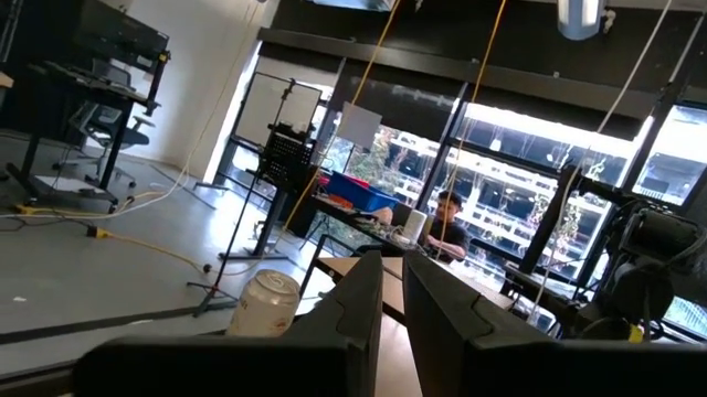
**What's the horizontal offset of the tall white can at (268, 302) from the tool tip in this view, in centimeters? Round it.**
left: 11 cm

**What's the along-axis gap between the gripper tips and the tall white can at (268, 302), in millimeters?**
226 mm

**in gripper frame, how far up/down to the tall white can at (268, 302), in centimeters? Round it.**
down: 18 cm

